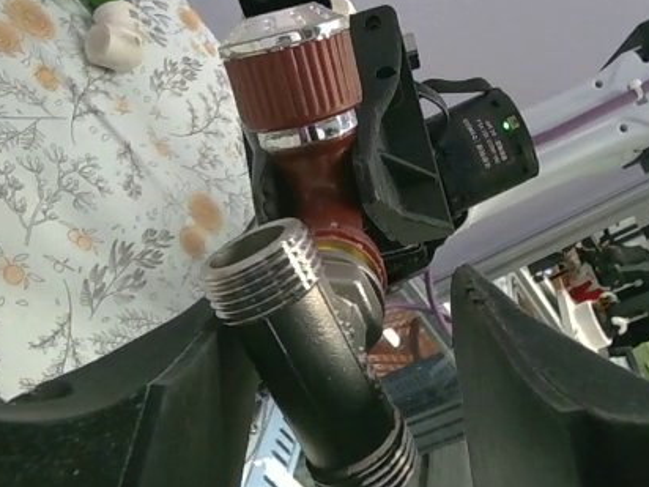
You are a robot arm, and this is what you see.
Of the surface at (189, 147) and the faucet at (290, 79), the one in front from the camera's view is the faucet at (290, 79).
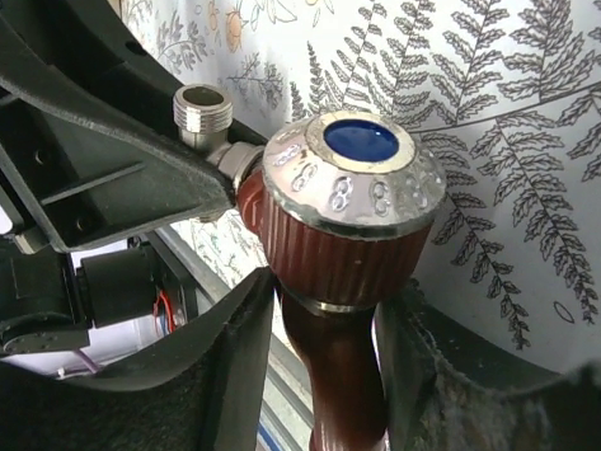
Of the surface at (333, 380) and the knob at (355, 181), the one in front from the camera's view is the knob at (355, 181).
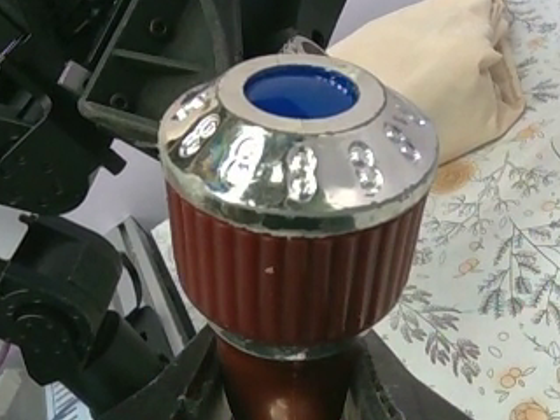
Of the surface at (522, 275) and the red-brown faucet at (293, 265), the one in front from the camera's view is the red-brown faucet at (293, 265).
